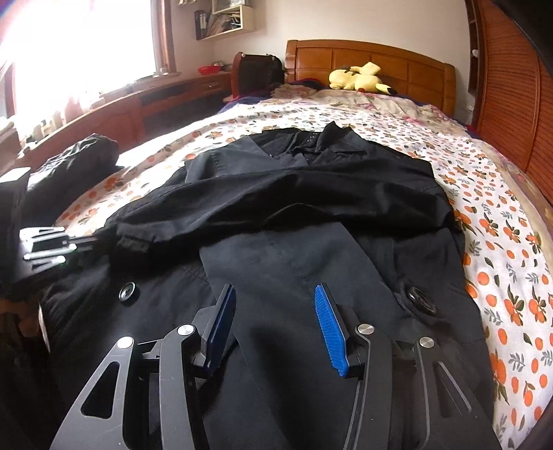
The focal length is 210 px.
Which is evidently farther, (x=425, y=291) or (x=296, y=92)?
(x=296, y=92)

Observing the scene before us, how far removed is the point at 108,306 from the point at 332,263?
0.707 feet

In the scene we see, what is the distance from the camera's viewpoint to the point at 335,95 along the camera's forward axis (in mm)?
1205

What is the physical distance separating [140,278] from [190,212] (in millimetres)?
92

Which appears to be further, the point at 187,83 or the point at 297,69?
the point at 297,69

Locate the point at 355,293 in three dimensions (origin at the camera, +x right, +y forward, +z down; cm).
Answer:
(5.3, 13.4, 3.9)

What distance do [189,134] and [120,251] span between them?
1.599ft

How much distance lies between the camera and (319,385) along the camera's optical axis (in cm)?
9.7

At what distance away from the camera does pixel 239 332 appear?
0.127m

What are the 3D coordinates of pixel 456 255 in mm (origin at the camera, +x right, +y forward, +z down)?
(201, 174, 22)

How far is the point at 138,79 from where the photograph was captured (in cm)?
108.9

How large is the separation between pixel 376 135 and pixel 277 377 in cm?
66.7

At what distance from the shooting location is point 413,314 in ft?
0.341

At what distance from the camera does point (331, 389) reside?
0.094 metres

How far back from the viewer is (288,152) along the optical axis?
40.4 cm

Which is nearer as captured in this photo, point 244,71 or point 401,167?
point 401,167

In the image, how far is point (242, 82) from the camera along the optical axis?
1.095 m

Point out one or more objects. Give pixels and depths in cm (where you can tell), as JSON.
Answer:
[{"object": "desk", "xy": [166, 93], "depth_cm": 108.5}, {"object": "large black coat", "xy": [277, 197], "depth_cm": 21.7}, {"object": "wooden headboard", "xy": [380, 55]}, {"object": "yellow plush toy", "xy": [359, 80], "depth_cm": 116.4}, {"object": "bedsheet", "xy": [501, 222]}]
